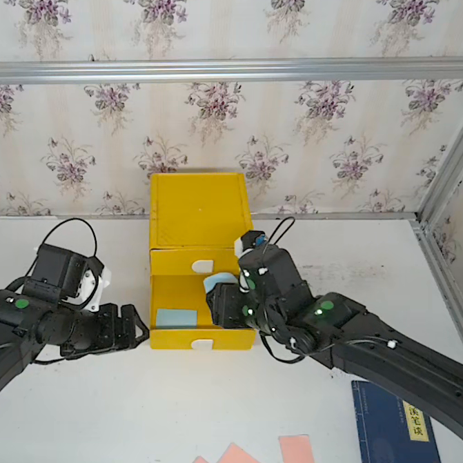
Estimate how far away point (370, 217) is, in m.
1.274
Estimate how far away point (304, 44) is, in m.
0.955
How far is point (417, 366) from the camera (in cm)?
51.6
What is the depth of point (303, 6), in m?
0.907
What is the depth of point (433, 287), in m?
1.119
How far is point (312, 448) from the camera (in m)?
0.883
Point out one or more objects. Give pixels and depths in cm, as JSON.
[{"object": "dark blue book", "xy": [390, 455], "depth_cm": 86.0}, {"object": "pink sticky pad", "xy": [297, 455], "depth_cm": 87.7}]
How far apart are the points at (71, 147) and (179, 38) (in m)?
0.340
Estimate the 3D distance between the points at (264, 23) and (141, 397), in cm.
73.0
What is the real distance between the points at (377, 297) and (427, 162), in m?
0.347
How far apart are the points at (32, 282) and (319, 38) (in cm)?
71.6
